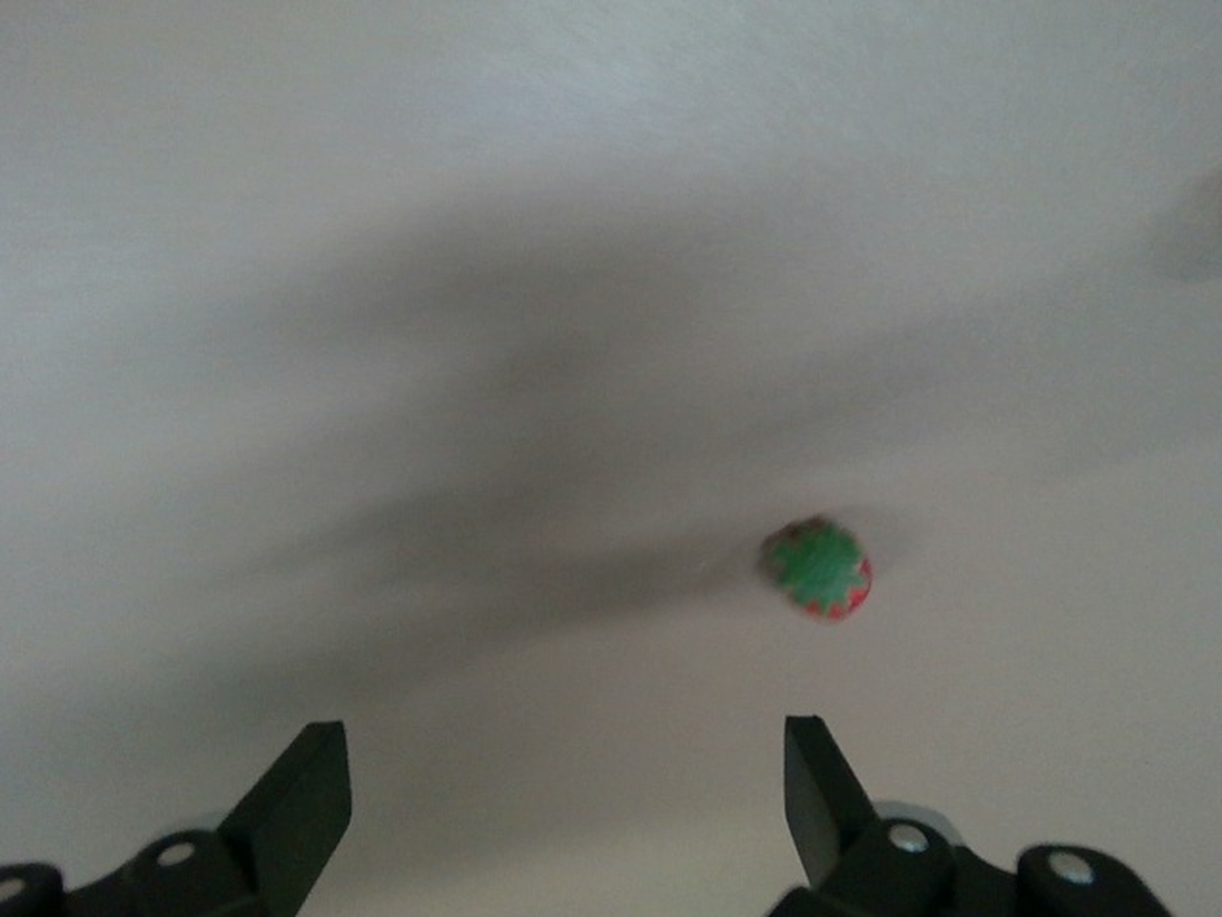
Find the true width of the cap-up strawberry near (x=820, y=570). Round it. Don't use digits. Four centimetres.
